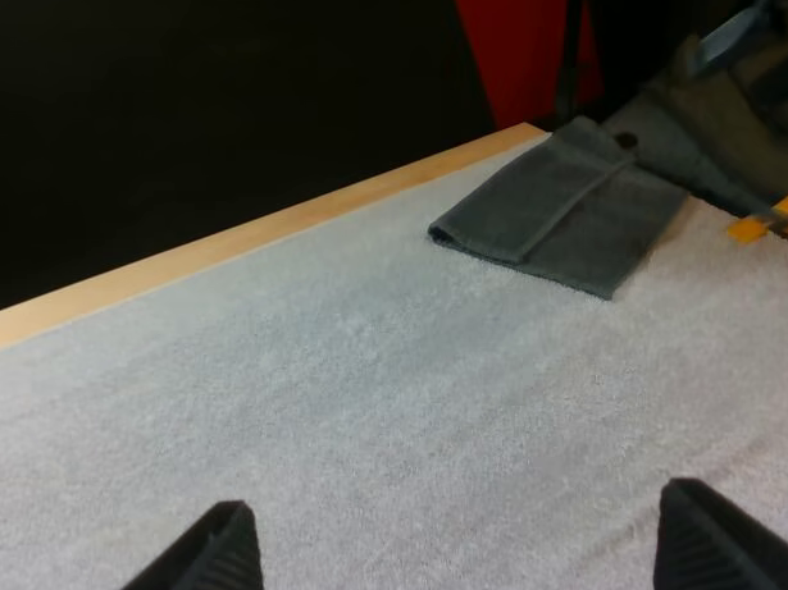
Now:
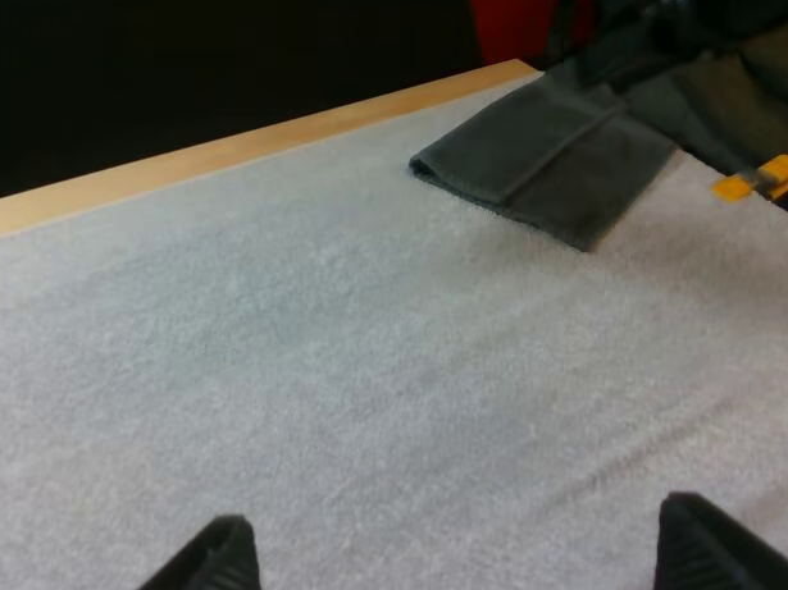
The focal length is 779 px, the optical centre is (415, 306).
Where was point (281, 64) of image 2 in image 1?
[301, 147]
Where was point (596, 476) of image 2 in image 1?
[633, 525]
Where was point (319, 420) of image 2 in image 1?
[355, 486]
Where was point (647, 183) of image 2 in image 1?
[662, 231]
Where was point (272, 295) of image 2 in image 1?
[303, 367]
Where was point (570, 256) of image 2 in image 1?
[591, 308]
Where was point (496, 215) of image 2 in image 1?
[516, 273]
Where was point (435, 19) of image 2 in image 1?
[445, 92]
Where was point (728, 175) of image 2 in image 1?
[741, 218]
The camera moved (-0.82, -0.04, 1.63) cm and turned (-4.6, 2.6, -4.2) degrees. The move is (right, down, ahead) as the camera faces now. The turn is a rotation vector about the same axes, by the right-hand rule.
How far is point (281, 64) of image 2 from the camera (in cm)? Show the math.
In image 1: (301, 147)
Lens distortion: small
With the camera's turn undone = (301, 147) rotated by (4.6, -2.6, 4.2) degrees = (277, 70)
Parallax in y = 70 - 64 = 6 px, too small to triangulate
Depth: about 89.7 cm
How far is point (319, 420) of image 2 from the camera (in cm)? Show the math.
In image 1: (355, 486)
Lens distortion: small
With the camera's turn undone = (355, 486) rotated by (4.6, -2.6, 4.2) degrees = (310, 416)
Parallax in x = 310 - 319 = -9 px, too small to triangulate
Depth: about 47.5 cm
